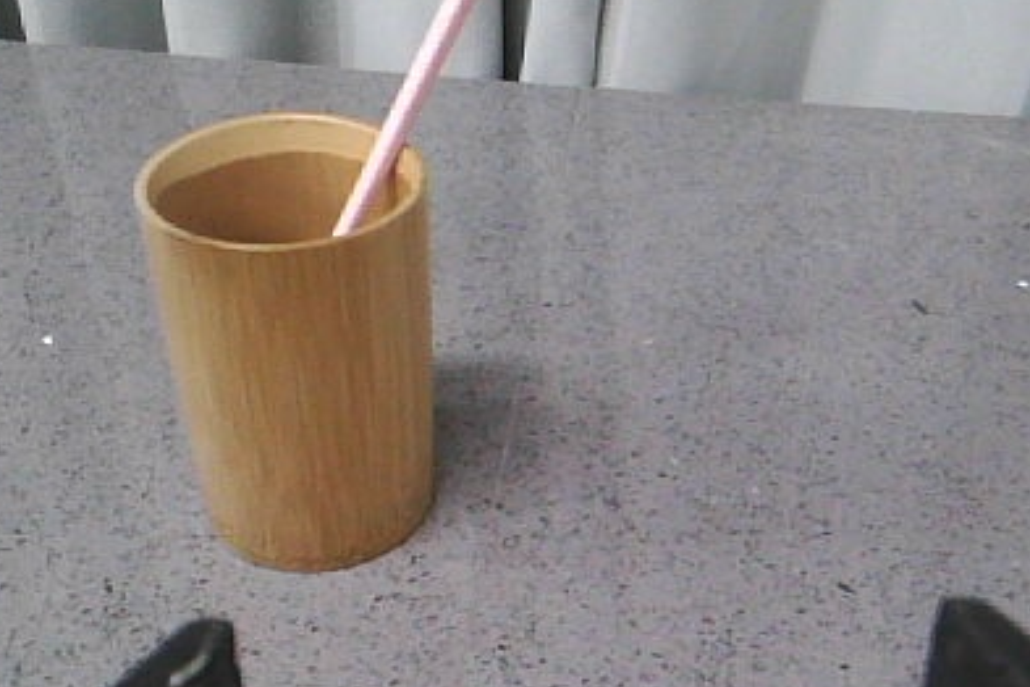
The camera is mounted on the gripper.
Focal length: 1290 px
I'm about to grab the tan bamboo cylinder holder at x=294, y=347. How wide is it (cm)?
Approximately 7.7 cm.
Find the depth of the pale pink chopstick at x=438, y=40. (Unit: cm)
Estimated at 38.4 cm.
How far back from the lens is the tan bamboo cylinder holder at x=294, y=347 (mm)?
Close to 366 mm.
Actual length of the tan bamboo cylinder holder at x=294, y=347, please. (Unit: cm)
Estimated 14.6 cm.
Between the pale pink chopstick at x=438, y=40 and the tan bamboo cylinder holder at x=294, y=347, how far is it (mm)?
Just about 101 mm.
